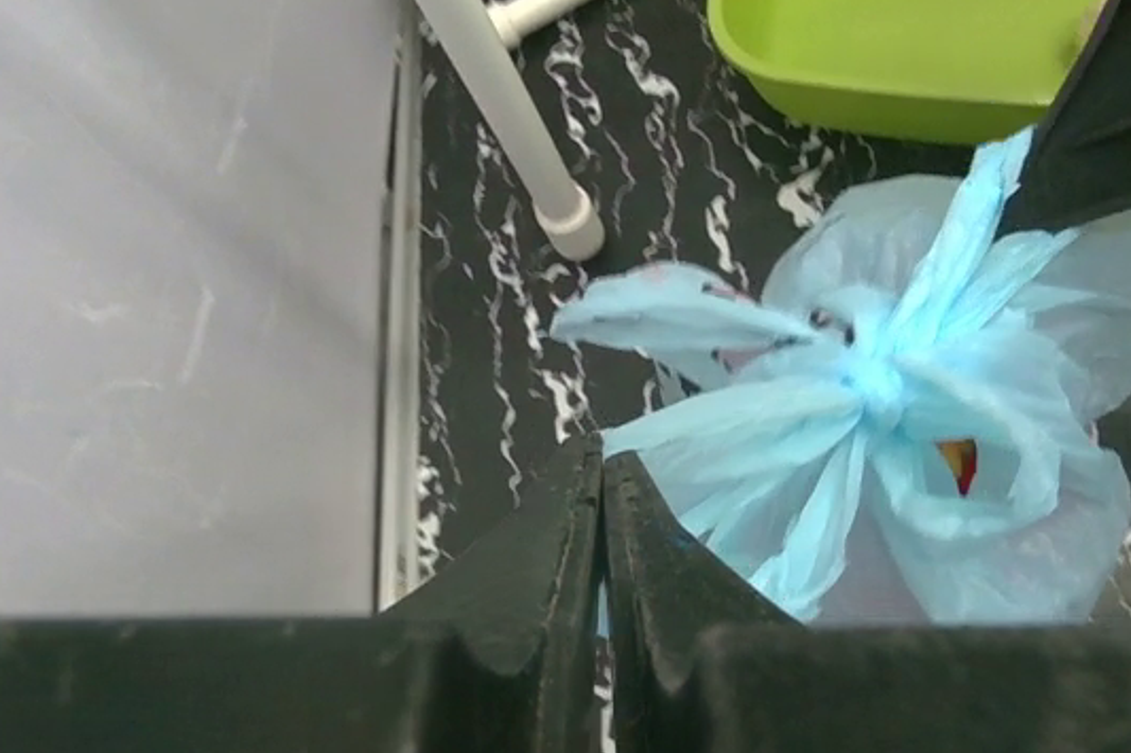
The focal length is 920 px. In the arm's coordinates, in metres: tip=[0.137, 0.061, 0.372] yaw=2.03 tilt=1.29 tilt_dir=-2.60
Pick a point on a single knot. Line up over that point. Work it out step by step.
Single knot: at (883, 384)
Going straight down, the gripper lands at: (797, 657)
Offset right in the picture ≈ 0.049 m
Offset up in the picture ≈ 0.037 m
Picture right, in the arm's axes = (cos(yaw), sin(yaw)) = (cos(2.03), sin(2.03)) = (-0.443, 0.896)
Picture up, in the arm's axes = (-sin(yaw), cos(yaw)) = (-0.896, -0.443)
Move = offset right × picture right + offset up × picture up = 0.049 × (-0.443, 0.896) + 0.037 × (-0.896, -0.443) = (-0.055, 0.028) m
Goal = tip + move = (0.137, 0.061) + (-0.055, 0.028) = (0.082, 0.089) m
Length of the move = √((-0.055)² + 0.028²) = 0.062 m
Already lined up (within 0.02 m)? 0.062 ≥ 0.02, so no
